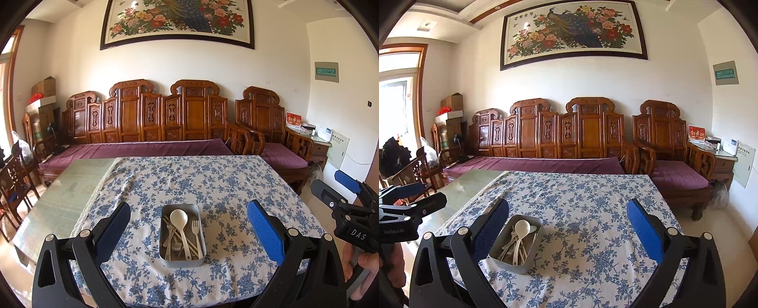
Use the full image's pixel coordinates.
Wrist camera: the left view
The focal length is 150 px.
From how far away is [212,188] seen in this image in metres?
0.643

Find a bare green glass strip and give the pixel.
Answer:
[71,190]

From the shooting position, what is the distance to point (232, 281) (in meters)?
0.276

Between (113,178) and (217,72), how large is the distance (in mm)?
1456

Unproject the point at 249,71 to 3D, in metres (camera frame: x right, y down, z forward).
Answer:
(0.706, -1.051, 1.359)

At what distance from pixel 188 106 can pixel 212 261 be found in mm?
1406

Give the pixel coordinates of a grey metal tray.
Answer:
(166, 257)

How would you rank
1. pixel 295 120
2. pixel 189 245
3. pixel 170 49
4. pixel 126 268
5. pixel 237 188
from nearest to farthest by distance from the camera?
pixel 126 268 < pixel 189 245 < pixel 237 188 < pixel 170 49 < pixel 295 120

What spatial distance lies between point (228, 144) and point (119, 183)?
1092mm

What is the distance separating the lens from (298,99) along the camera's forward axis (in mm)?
1485

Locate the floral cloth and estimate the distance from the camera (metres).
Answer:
(213,185), 0.667 metres

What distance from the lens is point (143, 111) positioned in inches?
56.43

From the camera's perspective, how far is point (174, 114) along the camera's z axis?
1464 millimetres

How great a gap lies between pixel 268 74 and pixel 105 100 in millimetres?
1978

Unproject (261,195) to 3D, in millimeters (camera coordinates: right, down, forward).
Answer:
(328, 157, 592)

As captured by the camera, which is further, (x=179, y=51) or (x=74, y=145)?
(x=74, y=145)

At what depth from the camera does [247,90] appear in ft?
4.690

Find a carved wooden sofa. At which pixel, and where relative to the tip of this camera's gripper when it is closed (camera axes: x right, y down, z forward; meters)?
(147,119), offset (-0.446, -0.484, 1.324)

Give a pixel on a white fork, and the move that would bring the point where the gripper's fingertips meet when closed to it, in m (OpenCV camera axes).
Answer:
(195, 225), offset (0.022, 0.178, 0.320)

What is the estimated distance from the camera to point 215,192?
618 mm

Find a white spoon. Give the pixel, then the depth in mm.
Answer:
[179,218], 443 mm

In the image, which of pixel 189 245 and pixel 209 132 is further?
pixel 209 132

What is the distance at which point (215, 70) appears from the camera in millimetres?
1357
